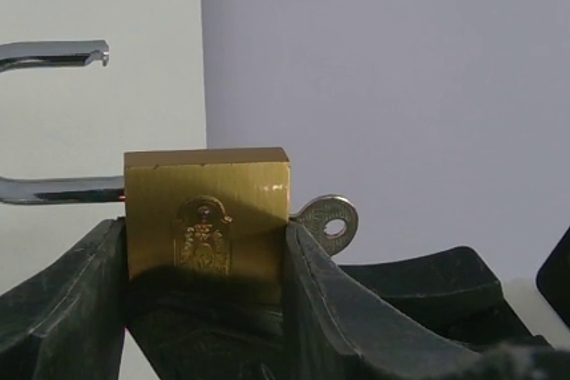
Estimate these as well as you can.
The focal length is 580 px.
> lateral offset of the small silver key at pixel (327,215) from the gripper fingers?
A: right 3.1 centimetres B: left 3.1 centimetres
A
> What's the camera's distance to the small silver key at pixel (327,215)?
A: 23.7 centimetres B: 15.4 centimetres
B
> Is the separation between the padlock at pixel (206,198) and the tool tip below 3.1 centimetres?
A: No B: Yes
B
